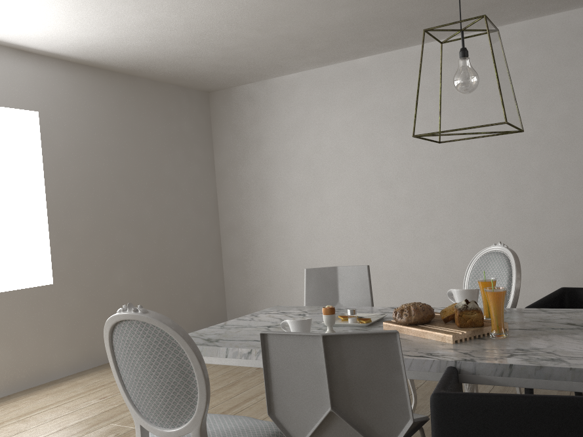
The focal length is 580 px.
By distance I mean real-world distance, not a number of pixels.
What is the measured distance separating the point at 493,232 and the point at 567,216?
545mm

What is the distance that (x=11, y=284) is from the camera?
4.40 meters

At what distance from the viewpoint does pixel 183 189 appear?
18.2 ft

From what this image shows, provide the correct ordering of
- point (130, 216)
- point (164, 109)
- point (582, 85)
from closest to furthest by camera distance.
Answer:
point (582, 85)
point (130, 216)
point (164, 109)

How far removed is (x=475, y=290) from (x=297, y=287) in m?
3.28

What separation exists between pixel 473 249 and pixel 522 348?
3.04m

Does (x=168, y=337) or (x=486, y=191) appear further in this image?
(x=486, y=191)

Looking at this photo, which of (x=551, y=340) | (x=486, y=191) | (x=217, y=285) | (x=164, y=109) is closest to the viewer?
(x=551, y=340)

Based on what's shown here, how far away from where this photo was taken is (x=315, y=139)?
17.6 feet

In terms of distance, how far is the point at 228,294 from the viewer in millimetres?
5950

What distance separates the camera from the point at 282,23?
4.03 metres

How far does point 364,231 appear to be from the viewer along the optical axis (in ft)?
16.9

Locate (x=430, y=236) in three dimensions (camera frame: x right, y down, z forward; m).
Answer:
(1.16, 0.15, 4.84)

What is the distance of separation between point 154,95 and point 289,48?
141cm

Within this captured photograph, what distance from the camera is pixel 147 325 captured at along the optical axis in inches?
61.9

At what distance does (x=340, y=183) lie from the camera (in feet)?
17.2

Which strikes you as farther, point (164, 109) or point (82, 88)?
point (164, 109)

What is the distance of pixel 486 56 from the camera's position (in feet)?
14.9

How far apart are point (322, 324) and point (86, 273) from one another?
2.74m

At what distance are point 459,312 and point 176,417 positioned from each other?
3.21 feet

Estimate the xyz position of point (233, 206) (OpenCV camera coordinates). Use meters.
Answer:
(-0.58, -0.12, 5.87)

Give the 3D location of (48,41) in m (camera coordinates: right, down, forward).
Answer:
(-1.67, -1.22, 4.03)
